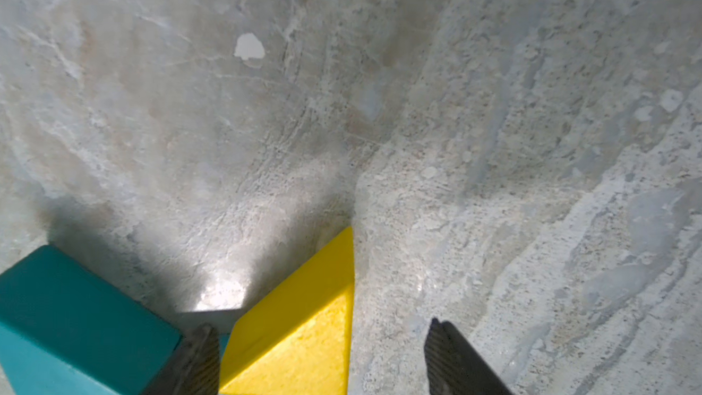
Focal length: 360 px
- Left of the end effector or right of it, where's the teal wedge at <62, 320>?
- Left
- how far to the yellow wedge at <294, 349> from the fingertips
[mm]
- 9 millimeters
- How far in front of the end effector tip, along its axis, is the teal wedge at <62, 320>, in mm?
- 15 millimeters
